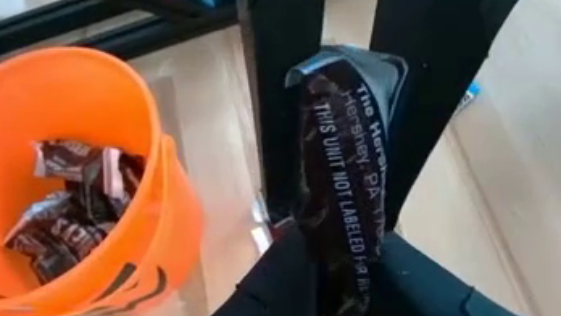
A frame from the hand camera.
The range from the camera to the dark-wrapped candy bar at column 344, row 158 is 3.3 inches.
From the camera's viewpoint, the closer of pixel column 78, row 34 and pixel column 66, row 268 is pixel column 66, row 268.
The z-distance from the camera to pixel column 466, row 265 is 12.1 inches.
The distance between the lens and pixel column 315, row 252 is 3.4 inches.
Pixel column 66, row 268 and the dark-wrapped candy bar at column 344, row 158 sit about 10.6 inches from each other.
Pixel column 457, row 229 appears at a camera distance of 12.5 inches.
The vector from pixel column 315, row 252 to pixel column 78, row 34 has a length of 17.2 inches.
